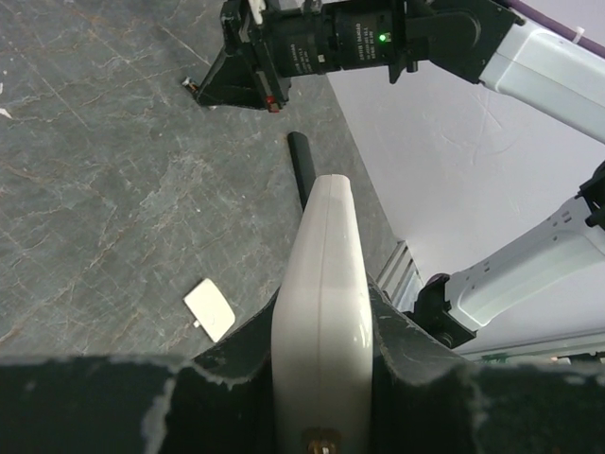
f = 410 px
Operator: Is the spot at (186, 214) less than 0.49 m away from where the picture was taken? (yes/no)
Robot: Yes
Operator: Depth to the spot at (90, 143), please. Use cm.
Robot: 31.9 cm
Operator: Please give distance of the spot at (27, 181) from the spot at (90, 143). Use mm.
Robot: 58 mm
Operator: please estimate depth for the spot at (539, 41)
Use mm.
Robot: 300 mm
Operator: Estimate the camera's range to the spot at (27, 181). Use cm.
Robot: 27.5 cm
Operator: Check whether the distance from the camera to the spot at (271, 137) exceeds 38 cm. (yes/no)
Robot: Yes
